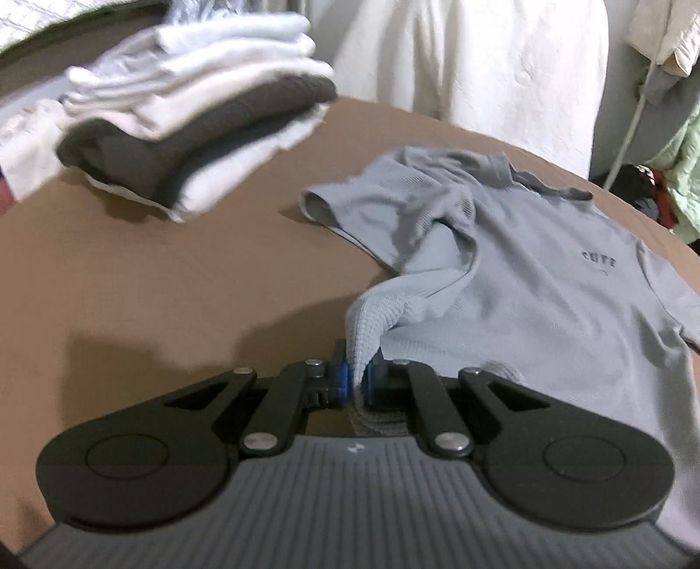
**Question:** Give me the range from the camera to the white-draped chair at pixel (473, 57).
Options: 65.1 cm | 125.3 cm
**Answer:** 65.1 cm

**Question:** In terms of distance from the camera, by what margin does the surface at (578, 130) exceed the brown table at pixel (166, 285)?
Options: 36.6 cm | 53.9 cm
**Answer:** 36.6 cm

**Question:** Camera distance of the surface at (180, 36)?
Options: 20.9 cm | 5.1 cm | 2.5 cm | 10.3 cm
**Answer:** 20.9 cm

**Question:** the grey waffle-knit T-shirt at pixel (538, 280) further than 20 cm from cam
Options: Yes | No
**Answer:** Yes

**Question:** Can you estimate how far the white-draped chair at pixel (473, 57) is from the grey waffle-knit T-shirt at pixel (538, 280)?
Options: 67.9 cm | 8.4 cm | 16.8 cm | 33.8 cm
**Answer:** 67.9 cm

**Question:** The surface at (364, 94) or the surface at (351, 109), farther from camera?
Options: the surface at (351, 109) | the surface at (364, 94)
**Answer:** the surface at (364, 94)

